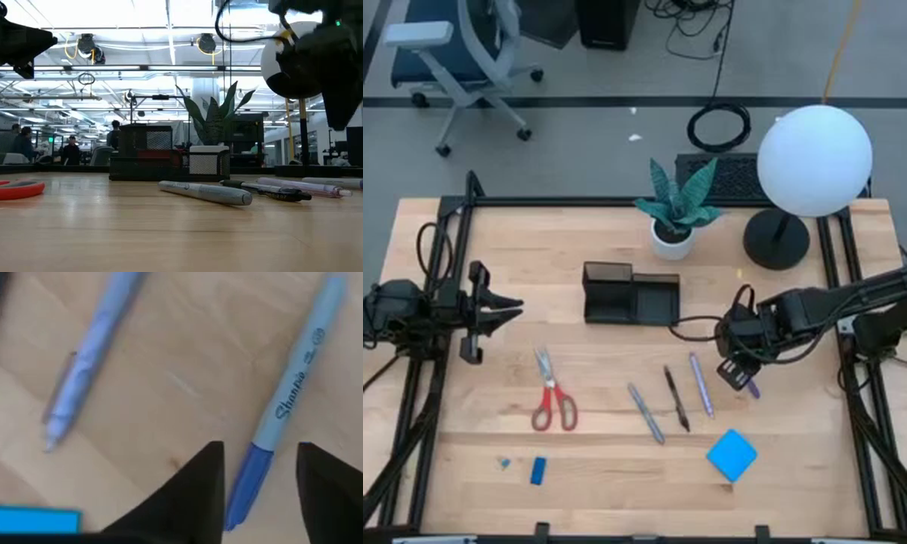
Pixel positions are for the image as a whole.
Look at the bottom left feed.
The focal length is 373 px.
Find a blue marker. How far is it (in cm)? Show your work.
Pixel: (284, 408)
Opposite edges: (226, 531), (341, 274)
Apparent size = √((341 − 226)² + (531 − 274)²) = 282 px
Real size ≈ 13.8 cm
Distance = focal length × real size / apparent size = 373 × 13.8 / 282 = 18.3 cm
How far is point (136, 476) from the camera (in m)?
0.202
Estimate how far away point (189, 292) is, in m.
0.174
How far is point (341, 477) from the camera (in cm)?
8.0
